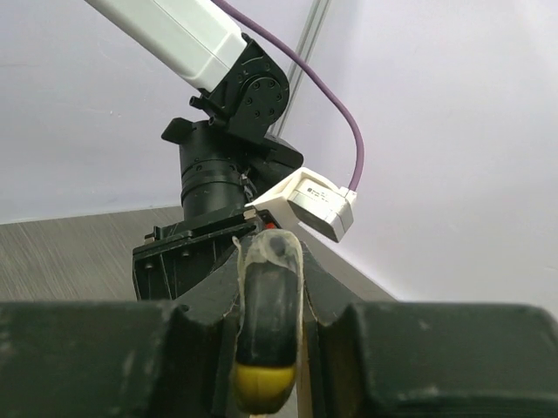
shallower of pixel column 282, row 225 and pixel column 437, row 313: pixel column 437, row 313
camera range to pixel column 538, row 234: 23.3 inches
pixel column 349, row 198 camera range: 9.7 inches
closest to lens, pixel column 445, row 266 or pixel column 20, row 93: pixel column 20, row 93
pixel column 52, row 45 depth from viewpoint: 19.8 inches
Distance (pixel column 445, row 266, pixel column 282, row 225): 22.1 inches
